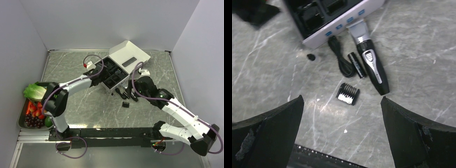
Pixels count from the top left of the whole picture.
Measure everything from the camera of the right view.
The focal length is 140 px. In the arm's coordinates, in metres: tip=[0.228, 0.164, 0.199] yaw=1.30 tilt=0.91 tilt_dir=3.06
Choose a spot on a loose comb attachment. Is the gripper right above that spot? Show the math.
Loose comb attachment: pixel (348, 93)
Spot straight below the gripper: (363, 91)
Gap right in the picture ≈ -0.038 m
Gap up in the picture ≈ -0.005 m
Picture right, in the arm's axes = (cos(yaw), sin(yaw)) = (cos(1.30), sin(1.30)) = (0.267, 0.964)
Picture up, in the arm's axes = (-sin(yaw), cos(yaw)) = (-0.964, 0.267)
Move = gap right × picture right + gap up × picture up = -0.038 × (0.267, 0.964) + (-0.005) × (-0.964, 0.267) = (-0.005, -0.038) m
Goal = tip + move = (0.228, 0.164) + (-0.005, -0.038) = (0.223, 0.126) m
Distance to move = √((-0.005)² + (-0.038)²) = 0.038 m
Lined up (within 0.02 m)? 0.038 ≥ 0.02, so no
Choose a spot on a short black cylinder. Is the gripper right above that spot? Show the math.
Short black cylinder: pixel (357, 65)
Spot straight below the gripper: (363, 91)
Gap right in the picture ≈ -0.013 m
Gap up in the picture ≈ 0.063 m
Picture right, in the arm's axes = (cos(yaw), sin(yaw)) = (cos(1.30), sin(1.30)) = (0.267, 0.964)
Picture up, in the arm's axes = (-sin(yaw), cos(yaw)) = (-0.964, 0.267)
Move = gap right × picture right + gap up × picture up = -0.013 × (0.267, 0.964) + 0.063 × (-0.964, 0.267) = (-0.064, 0.004) m
Goal = tip + move = (0.228, 0.164) + (-0.064, 0.004) = (0.164, 0.168) m
Distance to move = √((-0.064)² + 0.004²) = 0.064 m
Lined up (within 0.02 m)? 0.064 ≥ 0.02, so no
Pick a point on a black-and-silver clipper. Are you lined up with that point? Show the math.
Black-and-silver clipper: pixel (370, 65)
Spot straight below the gripper: (363, 91)
Gap right in the picture ≈ 0.020 m
Gap up in the picture ≈ 0.059 m
Picture right, in the arm's axes = (cos(yaw), sin(yaw)) = (cos(1.30), sin(1.30)) = (0.267, 0.964)
Picture up, in the arm's axes = (-sin(yaw), cos(yaw)) = (-0.964, 0.267)
Move = gap right × picture right + gap up × picture up = 0.020 × (0.267, 0.964) + 0.059 × (-0.964, 0.267) = (-0.052, 0.035) m
Goal = tip + move = (0.228, 0.164) + (-0.052, 0.035) = (0.176, 0.199) m
Distance to move = √((-0.052)² + 0.035²) = 0.063 m
Lined up (within 0.02 m)? 0.063 ≥ 0.02, so no
